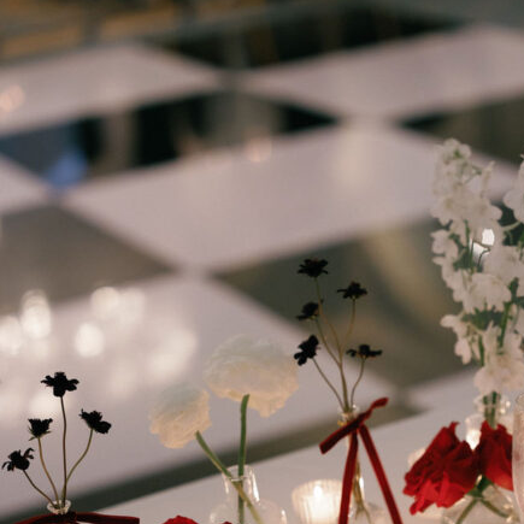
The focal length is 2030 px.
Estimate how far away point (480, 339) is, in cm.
187.8
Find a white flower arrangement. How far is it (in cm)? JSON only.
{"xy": [499, 260], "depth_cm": 180.6}
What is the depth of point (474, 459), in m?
1.860
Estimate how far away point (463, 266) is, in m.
1.858
